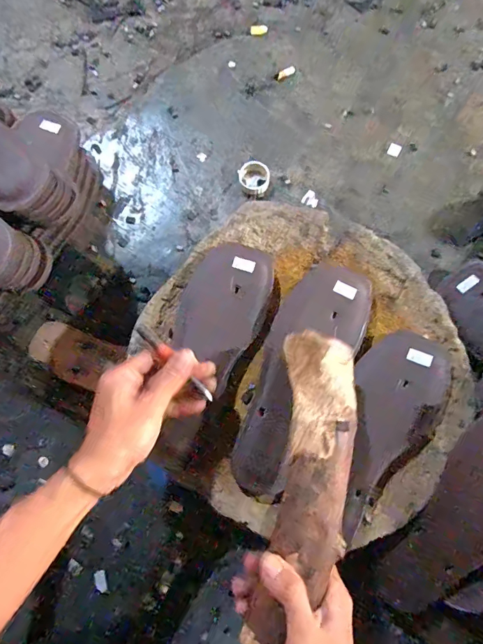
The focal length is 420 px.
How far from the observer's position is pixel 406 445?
42.6 centimetres

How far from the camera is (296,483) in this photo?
13.85 inches

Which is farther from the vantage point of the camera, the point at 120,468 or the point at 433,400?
the point at 433,400

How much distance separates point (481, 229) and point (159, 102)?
0.481 m

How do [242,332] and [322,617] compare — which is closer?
[322,617]

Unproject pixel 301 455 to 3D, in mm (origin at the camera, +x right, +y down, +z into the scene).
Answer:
(51, 114, 358)

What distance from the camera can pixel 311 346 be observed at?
386 millimetres

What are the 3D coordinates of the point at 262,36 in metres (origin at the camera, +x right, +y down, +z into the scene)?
(0.032, -0.439, 0.645)

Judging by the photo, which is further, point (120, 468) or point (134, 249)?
point (134, 249)

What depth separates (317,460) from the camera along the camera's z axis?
351 millimetres

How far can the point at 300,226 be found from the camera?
0.487 meters

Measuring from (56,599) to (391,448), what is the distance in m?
0.388

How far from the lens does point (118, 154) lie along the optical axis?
0.598m

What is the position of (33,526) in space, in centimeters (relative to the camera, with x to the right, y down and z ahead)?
(-14.9, 14.6, 29.9)

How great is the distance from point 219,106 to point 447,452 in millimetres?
540

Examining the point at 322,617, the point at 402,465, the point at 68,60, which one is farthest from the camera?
the point at 68,60

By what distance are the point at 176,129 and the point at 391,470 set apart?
20.71 inches

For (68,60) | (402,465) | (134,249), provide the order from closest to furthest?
(402,465) → (134,249) → (68,60)

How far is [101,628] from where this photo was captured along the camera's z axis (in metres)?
0.439

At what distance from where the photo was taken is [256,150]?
0.596m

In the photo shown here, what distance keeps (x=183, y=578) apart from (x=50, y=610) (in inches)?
5.49

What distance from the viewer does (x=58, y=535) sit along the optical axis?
12.17 inches

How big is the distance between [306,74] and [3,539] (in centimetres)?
67.4
